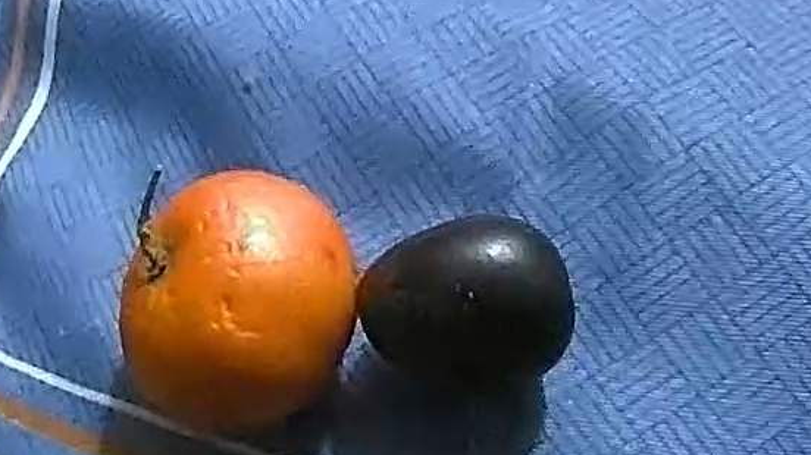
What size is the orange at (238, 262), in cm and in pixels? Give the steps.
Actual size ≈ 3.6 cm
Opposite edges: (238, 170), (238, 432)
Size in the image = 432 − 170 = 262 px
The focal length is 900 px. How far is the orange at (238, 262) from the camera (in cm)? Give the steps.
Depth = focal length × actual size / size in the image = 900 × 3.6 / 262 = 12.4 cm
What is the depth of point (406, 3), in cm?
15.7
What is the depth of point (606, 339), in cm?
13.4
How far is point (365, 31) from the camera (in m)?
0.155
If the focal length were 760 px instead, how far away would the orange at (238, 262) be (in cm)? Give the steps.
Depth = focal length × actual size / size in the image = 760 × 3.6 / 262 = 10.4 cm
